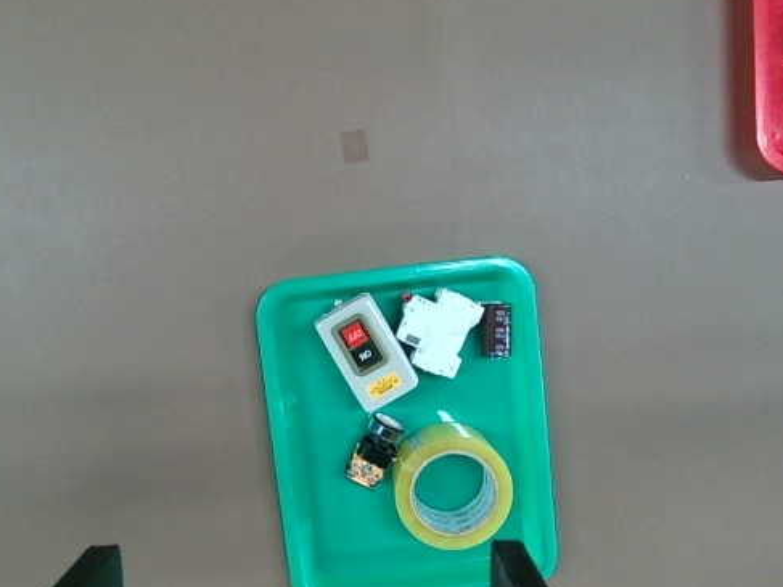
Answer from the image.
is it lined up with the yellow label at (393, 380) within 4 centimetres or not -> No.
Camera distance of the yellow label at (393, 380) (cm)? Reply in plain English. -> Approximately 57.0 centimetres.
